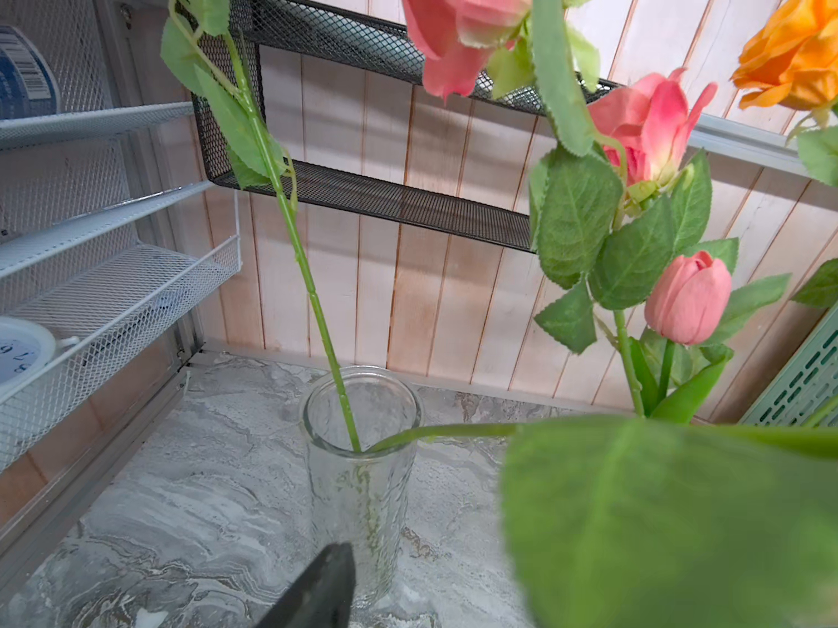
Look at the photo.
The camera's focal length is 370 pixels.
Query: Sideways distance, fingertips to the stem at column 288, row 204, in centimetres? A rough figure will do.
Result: Something like 10 centimetres left.
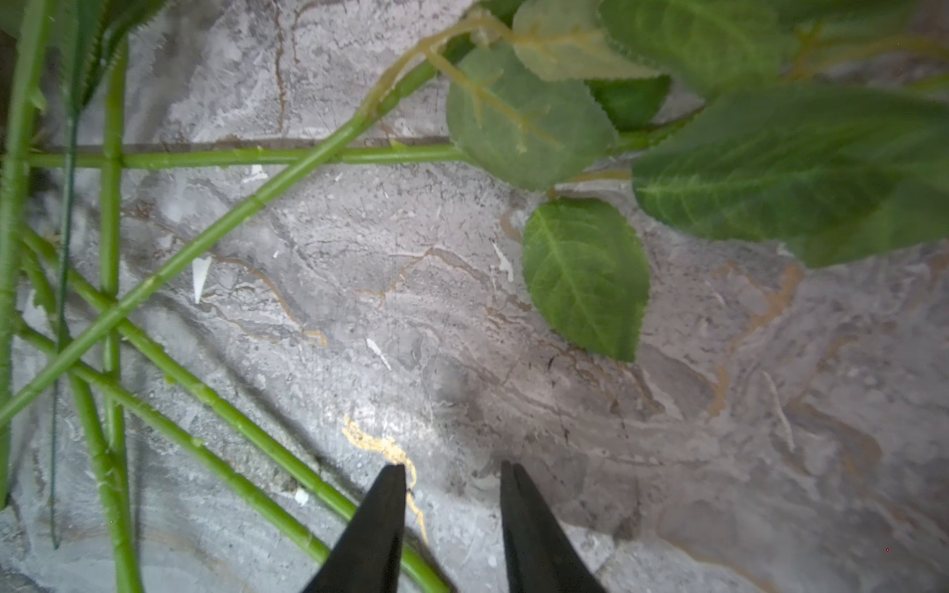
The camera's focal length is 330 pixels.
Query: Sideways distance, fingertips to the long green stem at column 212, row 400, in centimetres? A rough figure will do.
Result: Something like 10 centimetres left.
